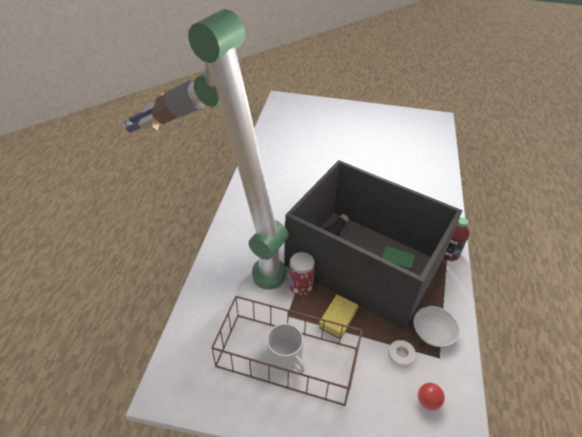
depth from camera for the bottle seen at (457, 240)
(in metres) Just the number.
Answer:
1.35
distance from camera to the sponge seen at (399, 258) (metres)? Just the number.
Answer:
1.38
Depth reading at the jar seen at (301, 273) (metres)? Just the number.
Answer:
1.24
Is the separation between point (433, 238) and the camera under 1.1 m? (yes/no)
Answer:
No.
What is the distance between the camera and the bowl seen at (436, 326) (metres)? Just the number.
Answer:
1.24
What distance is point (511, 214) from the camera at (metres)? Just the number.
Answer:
2.44
